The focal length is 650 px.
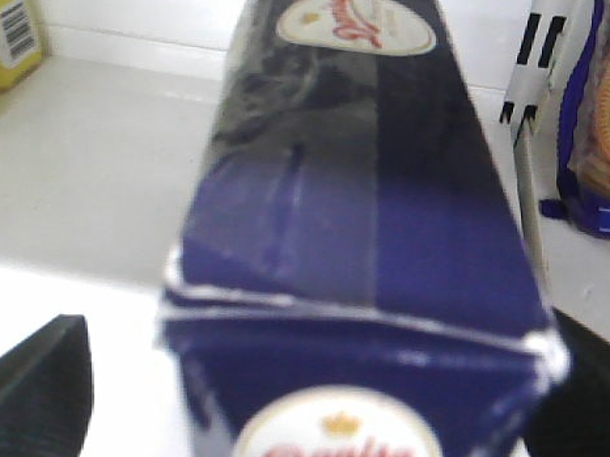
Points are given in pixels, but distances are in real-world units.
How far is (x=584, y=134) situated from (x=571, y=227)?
1.62 inches

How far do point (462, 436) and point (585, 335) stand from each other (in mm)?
45

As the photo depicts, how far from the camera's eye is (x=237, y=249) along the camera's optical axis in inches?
2.85

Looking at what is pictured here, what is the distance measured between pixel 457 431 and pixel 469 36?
0.964ft

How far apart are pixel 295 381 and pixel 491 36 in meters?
0.30

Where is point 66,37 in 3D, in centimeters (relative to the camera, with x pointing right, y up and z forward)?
(-13.8, 11.1, 37.3)

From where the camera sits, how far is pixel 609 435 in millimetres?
92

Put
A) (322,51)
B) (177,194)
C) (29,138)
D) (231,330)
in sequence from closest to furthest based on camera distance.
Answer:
(231,330)
(322,51)
(177,194)
(29,138)

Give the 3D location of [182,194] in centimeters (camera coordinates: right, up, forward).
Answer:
(-5.4, 1.5, 28.5)

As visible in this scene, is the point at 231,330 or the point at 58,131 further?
the point at 58,131

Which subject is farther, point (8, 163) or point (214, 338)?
point (8, 163)

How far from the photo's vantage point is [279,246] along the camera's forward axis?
0.240 ft

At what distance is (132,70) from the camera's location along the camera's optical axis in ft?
1.23

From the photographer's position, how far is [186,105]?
34.8cm

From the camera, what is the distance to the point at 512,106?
35.0 centimetres

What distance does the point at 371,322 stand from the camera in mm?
67

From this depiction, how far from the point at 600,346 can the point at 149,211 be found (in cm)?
20.6

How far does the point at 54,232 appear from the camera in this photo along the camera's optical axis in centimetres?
25.9

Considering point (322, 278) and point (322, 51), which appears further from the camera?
point (322, 51)

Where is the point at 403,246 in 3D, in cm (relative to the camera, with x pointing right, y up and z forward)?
(1.1, -0.2, 7.5)

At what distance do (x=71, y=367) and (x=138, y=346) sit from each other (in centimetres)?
10.9

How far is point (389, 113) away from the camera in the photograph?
3.89 inches

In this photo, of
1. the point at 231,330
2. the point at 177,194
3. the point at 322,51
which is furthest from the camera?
the point at 177,194
